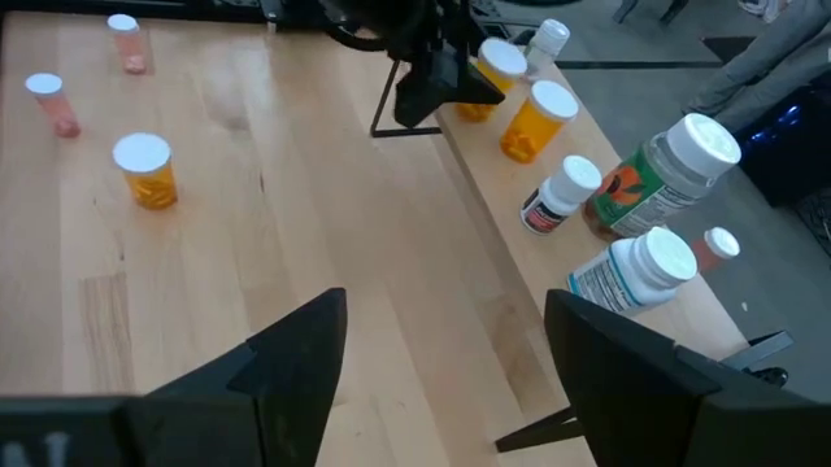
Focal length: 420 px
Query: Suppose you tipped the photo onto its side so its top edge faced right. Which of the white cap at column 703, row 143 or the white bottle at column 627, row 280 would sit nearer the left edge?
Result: The white bottle
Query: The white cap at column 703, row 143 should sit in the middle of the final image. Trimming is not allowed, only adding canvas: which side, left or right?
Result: Right
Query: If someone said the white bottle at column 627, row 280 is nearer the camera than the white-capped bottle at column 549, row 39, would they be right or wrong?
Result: Right
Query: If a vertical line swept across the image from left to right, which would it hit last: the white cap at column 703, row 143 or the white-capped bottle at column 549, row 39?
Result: The white cap
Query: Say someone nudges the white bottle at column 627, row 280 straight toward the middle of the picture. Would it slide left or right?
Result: Left
